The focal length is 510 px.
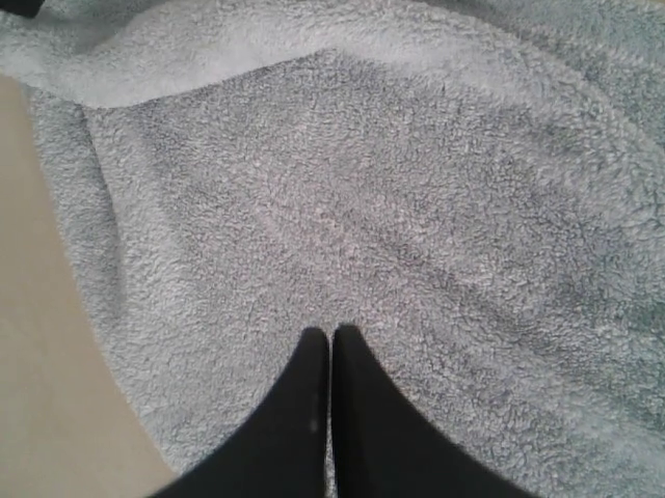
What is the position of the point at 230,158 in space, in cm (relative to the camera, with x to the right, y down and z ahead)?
(-5.2, -3.6, 26.1)

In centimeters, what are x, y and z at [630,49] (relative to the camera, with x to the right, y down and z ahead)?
(11.2, -6.8, 19.5)

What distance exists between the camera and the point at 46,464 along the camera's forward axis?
31.3 centimetres

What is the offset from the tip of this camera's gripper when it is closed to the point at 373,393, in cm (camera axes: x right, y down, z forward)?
(0.8, -0.4, -3.4)

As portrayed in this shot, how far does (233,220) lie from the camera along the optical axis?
0.260 m

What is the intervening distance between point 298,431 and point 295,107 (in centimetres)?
19.2

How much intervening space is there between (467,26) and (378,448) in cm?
18.2

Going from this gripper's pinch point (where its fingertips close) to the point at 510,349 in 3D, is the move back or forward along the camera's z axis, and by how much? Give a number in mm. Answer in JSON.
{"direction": "forward", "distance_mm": 86}

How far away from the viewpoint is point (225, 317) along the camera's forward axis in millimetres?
260

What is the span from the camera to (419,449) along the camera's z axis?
70 mm

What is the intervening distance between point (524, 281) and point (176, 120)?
0.624 ft

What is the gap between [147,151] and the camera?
0.283m

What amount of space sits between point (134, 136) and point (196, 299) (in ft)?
0.320

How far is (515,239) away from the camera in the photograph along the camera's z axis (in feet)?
0.675

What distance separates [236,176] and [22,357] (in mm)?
192

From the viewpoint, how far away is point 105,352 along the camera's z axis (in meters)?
0.295

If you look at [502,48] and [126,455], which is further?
[126,455]

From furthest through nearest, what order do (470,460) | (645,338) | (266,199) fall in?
(266,199) → (645,338) → (470,460)

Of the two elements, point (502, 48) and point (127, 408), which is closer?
point (502, 48)

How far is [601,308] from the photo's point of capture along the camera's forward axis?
19.1 centimetres

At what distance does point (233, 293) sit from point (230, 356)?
0.105 ft

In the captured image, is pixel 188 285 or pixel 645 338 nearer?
pixel 645 338

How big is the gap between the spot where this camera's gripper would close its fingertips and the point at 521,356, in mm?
114

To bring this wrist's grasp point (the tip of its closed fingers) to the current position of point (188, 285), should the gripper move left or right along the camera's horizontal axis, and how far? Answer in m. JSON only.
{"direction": "left", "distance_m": 0.075}

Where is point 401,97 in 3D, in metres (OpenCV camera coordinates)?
(0.030, -0.058, 0.224)

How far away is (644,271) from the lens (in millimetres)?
184

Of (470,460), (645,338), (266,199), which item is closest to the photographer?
(470,460)
